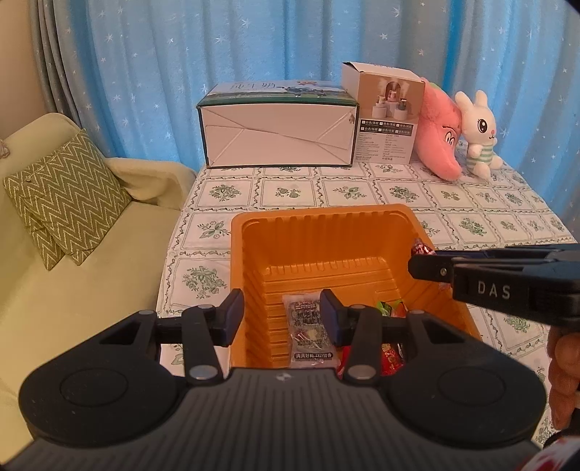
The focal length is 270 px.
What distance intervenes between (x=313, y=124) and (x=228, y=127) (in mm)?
147

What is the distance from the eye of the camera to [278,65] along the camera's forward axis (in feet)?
2.287

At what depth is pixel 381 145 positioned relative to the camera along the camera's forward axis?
0.484 metres

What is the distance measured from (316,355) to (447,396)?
19.3 cm

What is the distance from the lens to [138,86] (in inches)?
31.90

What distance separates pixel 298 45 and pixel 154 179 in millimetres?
669

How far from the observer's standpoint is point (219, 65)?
70.3cm

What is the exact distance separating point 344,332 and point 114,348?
0.264ft

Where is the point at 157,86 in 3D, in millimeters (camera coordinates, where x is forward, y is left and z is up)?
(807, 452, 515)

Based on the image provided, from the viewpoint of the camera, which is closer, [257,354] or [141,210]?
[257,354]

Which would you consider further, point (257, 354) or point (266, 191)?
point (266, 191)

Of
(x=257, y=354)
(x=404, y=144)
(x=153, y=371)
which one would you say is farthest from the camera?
(x=404, y=144)

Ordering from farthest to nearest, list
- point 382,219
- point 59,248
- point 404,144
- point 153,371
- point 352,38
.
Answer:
point 59,248 → point 352,38 → point 404,144 → point 382,219 → point 153,371

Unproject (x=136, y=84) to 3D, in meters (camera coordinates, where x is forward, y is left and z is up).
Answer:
(0.808, 0.552, 0.545)

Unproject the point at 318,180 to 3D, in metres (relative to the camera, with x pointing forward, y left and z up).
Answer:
(0.458, -0.061, 0.084)

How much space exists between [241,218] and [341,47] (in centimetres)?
62.4

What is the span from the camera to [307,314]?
9.97 inches

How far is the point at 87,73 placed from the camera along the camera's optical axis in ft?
2.458

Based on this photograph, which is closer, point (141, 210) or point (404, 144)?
point (404, 144)

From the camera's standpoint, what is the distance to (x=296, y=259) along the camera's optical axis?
322 mm

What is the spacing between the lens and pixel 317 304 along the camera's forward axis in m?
0.261

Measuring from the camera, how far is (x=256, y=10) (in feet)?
1.857

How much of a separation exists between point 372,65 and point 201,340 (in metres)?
0.531
